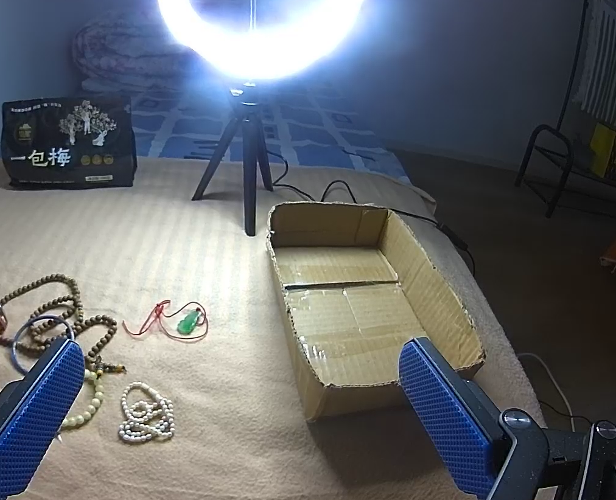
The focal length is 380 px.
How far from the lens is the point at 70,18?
3.021 feet

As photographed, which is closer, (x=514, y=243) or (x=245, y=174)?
(x=245, y=174)

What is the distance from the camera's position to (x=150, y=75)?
1064 mm

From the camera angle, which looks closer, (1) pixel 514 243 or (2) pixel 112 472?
(2) pixel 112 472

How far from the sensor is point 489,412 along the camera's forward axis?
75 mm

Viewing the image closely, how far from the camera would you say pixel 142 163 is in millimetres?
626

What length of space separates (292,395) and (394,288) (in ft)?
0.66

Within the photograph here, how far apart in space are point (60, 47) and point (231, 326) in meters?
1.17

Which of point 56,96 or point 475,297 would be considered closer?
point 475,297

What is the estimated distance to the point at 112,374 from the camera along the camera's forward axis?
29.3 centimetres

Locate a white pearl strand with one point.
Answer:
(147,415)

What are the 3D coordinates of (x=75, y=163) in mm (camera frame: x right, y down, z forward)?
(-369, -138, 506)

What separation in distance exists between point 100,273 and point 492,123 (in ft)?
6.68

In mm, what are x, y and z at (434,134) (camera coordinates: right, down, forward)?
(685, -594, 1840)

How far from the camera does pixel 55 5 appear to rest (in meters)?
0.80

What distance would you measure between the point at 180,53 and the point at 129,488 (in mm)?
1205

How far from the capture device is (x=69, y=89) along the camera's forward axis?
1.02m

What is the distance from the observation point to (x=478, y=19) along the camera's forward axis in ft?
4.83
